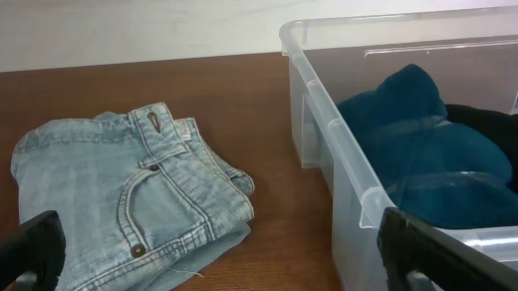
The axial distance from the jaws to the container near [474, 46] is 28.3 centimeters.
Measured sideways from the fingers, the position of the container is 28.0 centimeters right.
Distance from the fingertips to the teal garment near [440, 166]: 23.0 centimeters.
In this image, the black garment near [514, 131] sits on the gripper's right.
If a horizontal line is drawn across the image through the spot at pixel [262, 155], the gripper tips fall below it.
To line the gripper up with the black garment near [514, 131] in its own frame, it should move 26.2 centimeters right and 7.0 centimeters down.
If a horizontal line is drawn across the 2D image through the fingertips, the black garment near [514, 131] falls above it.
